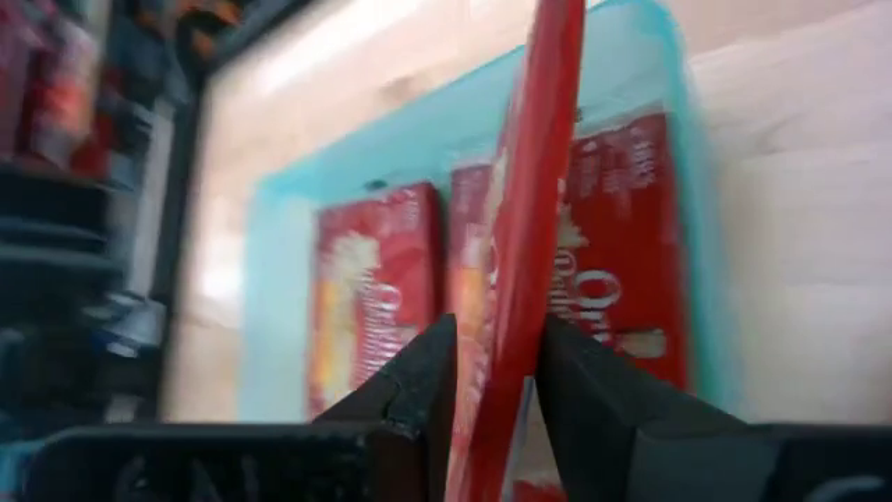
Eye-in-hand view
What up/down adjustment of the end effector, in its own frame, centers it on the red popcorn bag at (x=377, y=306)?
For the arm to point straight at the red popcorn bag at (x=377, y=306), its up/down shift in gripper coordinates is 0.053 m down.

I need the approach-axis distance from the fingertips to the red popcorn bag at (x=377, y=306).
In the pointing direction, the distance still to close between the jaws and the red popcorn bag at (x=377, y=306) is 0.118 m.

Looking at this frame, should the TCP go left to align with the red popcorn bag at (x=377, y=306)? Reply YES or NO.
YES

